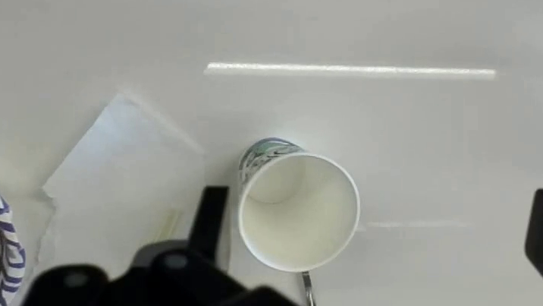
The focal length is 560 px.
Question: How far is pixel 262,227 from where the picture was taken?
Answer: The depth is 43.6 cm.

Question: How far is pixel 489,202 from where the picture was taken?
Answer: The depth is 54.8 cm.

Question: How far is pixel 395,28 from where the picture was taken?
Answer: The depth is 48.3 cm.

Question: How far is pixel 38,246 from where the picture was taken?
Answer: The depth is 47.3 cm.

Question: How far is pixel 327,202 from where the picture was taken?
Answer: The depth is 42.0 cm.

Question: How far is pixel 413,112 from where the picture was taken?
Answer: The depth is 50.7 cm.

